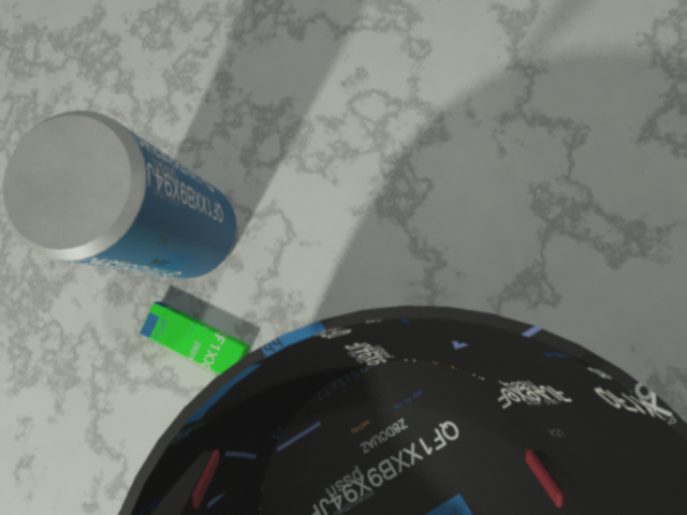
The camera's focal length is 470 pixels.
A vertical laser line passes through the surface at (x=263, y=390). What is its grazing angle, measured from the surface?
14°

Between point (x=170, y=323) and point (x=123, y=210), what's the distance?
12.6 cm

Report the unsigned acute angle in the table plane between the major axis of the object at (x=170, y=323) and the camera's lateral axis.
25°

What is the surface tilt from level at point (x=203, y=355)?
0°

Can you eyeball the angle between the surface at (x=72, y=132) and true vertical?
90°

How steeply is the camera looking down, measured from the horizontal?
81°

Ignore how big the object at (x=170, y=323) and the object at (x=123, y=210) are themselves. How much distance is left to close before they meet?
1.9 cm

